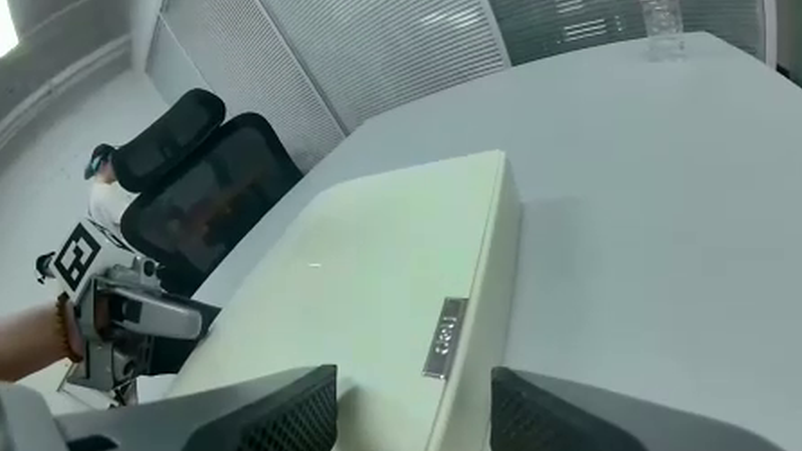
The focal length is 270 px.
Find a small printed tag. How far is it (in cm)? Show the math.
Position in the image: (450, 338)
Opposite edges: (434, 378), (456, 299)
Apparent size = sqrt((456 - 434)^2 + (378 - 299)^2) = 82 px
Actual size ≈ 3.2 cm
Distance = focal length * actual size / apparent size = 270 * 3.2 / 82 = 10.5 cm
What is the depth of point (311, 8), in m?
0.925
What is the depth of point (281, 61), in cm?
118.9
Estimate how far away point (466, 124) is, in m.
0.400
